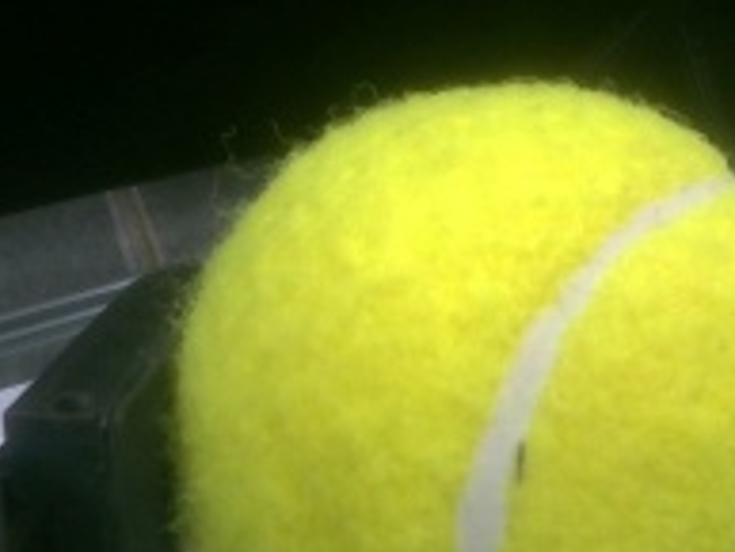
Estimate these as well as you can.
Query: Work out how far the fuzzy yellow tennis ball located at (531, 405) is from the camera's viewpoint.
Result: It's about 62 mm away.
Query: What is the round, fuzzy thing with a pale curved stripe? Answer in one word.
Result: Ball
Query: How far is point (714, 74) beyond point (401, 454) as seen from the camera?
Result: Looks like 1235 mm.
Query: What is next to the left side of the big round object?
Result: A dark, angular object is next to its left side.
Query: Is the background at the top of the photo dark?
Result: Yes, the background at the top is dark.
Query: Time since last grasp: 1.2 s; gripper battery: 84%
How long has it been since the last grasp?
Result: It has been 1.2 s since the last grasp.
